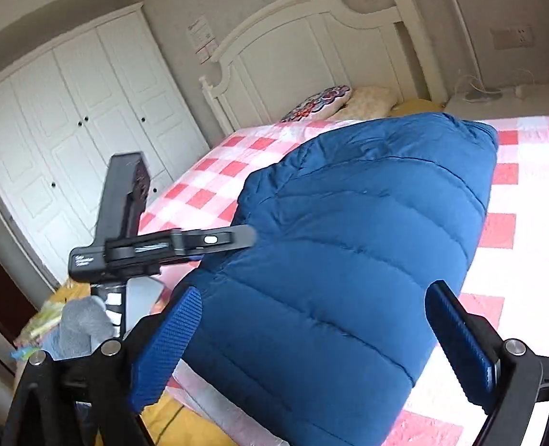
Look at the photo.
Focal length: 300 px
**Question:** Looking at this photo, what's the depth of point (154, 222)? Round it.
**Answer:** Point (154, 222) is at a depth of 0.7 meters.

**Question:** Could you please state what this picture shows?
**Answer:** This picture shows a dark blue quilted item being handled with black gripper devices beside a bed with a checked cover.

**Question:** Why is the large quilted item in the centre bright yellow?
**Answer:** The large quilted item in the centre is dark blue, not yellow.

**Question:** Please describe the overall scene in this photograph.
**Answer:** The photograph shows a bedroom in which a large, dark blue quilted item is positioned in front of a bed with a checked cover and a pale headboard. A white wardrobe stands on the left in the background. A second black gripper device is visible on the left, and the camera's own gripper fingers appear along the lower edge.

**Question:** Which sits closer to the camera, the white wardrobe at (73, 120) or the white panelled headboard at (312, 48), in this frame?
**Answer:** Comparing the white wardrobe at (73, 120) with the white panelled headboard at (312, 48), the nearer to the camera is the white panelled headboard.

**Question:** What distance separates point (135, 48) from the camera? Round it.
**Answer:** The estimated depth of point (135, 48) from the camera is 1.9 meters.

